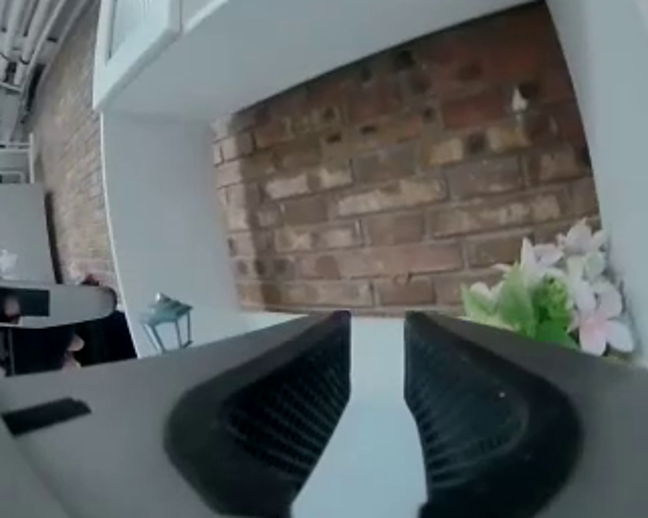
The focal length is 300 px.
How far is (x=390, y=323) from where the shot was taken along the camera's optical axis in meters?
0.53

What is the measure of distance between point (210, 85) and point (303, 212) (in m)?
0.31

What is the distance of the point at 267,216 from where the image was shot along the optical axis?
0.71m

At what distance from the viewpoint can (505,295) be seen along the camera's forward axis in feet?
0.90

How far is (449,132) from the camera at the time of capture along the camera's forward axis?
1.445 feet

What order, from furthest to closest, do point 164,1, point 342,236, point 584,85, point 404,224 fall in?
point 342,236 > point 404,224 > point 164,1 > point 584,85

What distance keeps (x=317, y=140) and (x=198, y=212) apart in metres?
0.30

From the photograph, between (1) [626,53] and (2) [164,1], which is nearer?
(1) [626,53]

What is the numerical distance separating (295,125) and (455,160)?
0.34m

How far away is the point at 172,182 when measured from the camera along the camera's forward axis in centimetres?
60.0

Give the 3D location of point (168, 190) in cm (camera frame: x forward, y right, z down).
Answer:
(59.5, -32.0, -12.5)

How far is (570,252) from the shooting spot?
0.878ft

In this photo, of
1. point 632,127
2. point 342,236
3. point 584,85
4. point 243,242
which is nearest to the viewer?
point 632,127

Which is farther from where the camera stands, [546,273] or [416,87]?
[416,87]

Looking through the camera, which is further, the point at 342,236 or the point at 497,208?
the point at 342,236

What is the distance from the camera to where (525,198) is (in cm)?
40.5

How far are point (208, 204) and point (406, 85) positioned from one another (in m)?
0.49

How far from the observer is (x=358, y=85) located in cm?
50.4

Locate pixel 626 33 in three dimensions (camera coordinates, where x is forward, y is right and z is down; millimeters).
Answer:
(99, 193, -132)

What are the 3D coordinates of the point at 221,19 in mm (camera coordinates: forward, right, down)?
(273, -129, -260)

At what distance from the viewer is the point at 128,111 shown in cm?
49.9

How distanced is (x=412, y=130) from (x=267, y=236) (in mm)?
417

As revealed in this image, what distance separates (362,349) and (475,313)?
25.5 centimetres
